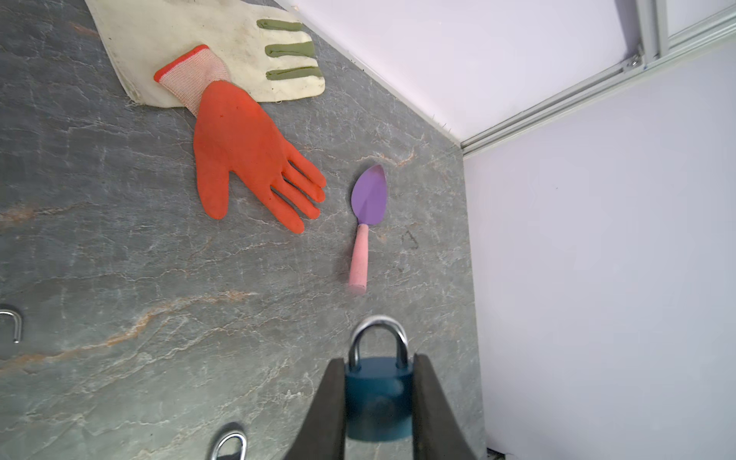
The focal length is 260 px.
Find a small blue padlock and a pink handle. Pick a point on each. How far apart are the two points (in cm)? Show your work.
Small blue padlock: pixel (377, 377), depth ≈ 7.9 cm
Pink handle: pixel (358, 265), depth ≈ 36.2 cm
Offset across the image ≈ 2.2 cm
Depth offset = 36.2 - 7.9 = 28.3 cm
Distance = √(offset across the image² + depth offset²) = √(2.2² + 28.3²) = 28.4 cm
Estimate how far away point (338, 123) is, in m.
0.430
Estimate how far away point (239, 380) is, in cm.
26.7
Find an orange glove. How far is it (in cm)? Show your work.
Location: (241, 144)
Opposite edges: (197, 180), (269, 117)
Apparent size = √((269 - 197)² + (180 - 117)²) = 96 px
True size ≈ 11.1 cm
Depth = focal length · true size / apparent size = 260 · 11.1 / 96 = 30.1 cm
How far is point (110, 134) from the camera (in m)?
0.238
